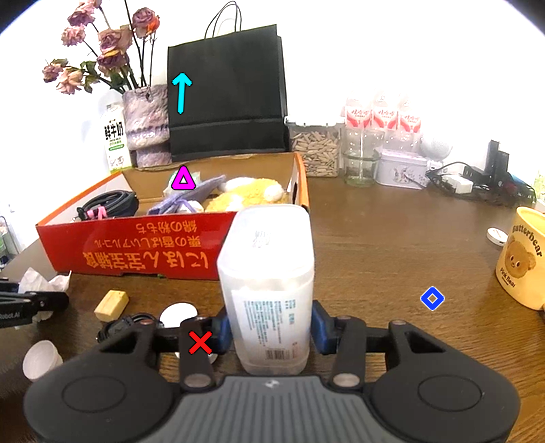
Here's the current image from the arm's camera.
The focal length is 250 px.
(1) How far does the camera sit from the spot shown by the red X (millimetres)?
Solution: 77 millimetres
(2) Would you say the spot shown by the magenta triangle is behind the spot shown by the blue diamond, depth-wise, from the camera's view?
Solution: yes
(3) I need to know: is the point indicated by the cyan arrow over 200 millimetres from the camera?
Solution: yes
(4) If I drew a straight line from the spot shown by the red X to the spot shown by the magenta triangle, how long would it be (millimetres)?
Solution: 338 millimetres
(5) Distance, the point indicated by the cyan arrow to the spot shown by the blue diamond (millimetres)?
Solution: 579 millimetres
